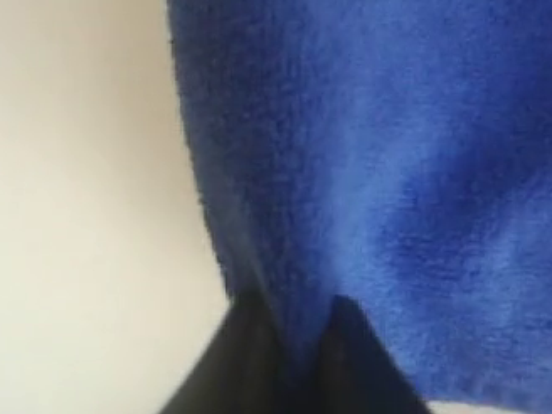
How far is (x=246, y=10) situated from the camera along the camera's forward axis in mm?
116

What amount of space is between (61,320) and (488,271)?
0.09 meters

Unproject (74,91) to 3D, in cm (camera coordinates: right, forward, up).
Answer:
(-3.8, 15.6, 2.2)

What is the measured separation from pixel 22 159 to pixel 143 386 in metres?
0.05

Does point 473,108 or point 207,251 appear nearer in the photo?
point 473,108

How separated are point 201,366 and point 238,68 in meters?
0.04

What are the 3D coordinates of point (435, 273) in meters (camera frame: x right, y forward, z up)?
(0.025, 0.132, -0.010)

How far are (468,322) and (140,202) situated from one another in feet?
0.21

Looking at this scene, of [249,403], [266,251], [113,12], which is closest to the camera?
[249,403]

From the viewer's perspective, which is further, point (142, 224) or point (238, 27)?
point (142, 224)

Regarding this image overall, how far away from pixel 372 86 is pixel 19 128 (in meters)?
0.07

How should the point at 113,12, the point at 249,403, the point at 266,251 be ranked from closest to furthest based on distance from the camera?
the point at 249,403 < the point at 266,251 < the point at 113,12

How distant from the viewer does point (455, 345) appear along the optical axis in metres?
0.14

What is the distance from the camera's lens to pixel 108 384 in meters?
0.17

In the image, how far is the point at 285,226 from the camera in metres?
0.12

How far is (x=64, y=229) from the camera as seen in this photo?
0.538 feet

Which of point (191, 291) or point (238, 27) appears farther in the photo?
point (191, 291)

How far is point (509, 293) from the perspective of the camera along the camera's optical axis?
0.13 m

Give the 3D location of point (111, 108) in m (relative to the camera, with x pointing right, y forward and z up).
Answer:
(-0.031, 0.155, 0.018)

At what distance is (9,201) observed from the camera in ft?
0.54

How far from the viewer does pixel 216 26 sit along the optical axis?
4.58 inches

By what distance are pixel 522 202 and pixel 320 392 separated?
5.0 cm

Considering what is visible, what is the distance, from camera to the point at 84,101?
15.6 centimetres
